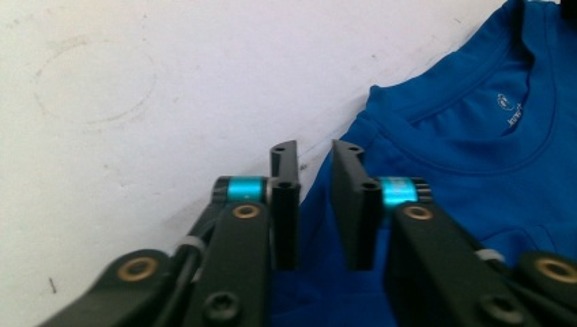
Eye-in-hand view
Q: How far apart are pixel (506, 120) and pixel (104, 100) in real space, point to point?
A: 19.1 centimetres.
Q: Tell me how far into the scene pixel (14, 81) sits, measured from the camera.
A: 12.9 centimetres.
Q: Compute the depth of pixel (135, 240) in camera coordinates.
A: 10.2 centimetres.
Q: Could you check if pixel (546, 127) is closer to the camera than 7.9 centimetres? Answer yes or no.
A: No.
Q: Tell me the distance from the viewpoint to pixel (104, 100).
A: 13.0 centimetres.
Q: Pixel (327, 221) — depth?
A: 10.0 centimetres.
